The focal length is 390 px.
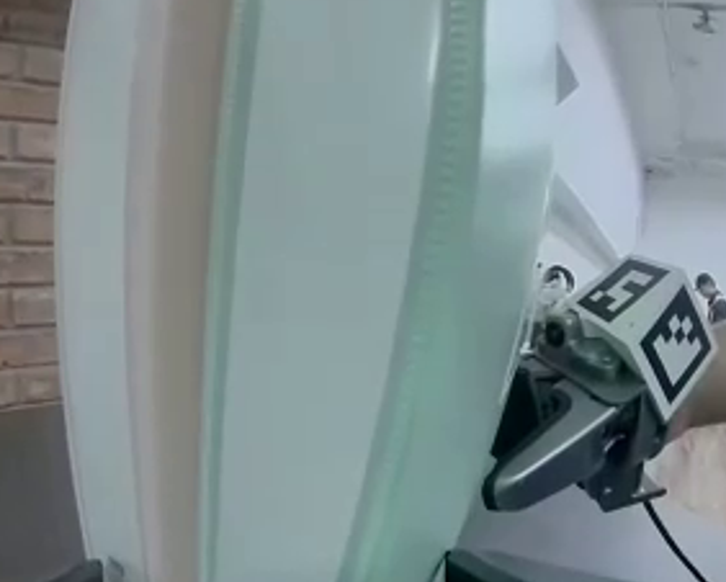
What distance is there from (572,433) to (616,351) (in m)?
0.071

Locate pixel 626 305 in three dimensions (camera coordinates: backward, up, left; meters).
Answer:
(-0.244, -0.003, -0.173)

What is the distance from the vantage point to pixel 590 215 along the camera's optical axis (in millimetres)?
2260

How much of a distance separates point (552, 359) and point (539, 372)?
0.013m

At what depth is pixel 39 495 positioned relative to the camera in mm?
253

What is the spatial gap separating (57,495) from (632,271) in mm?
521

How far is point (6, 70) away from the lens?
0.378 meters

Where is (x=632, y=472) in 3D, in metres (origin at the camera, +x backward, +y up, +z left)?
(-0.227, -0.110, -0.186)

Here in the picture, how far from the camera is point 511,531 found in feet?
1.133

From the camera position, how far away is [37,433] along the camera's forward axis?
0.358 meters

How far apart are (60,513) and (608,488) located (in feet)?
1.466

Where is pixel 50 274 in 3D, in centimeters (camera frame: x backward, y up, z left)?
(-45.0, 4.3, 43.9)

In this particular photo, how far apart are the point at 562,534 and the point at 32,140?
820 mm

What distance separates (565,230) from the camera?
2312mm

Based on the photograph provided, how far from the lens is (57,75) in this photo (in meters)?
0.435

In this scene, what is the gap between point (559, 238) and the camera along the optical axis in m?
2.289

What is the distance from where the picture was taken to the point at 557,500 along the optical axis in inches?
16.33
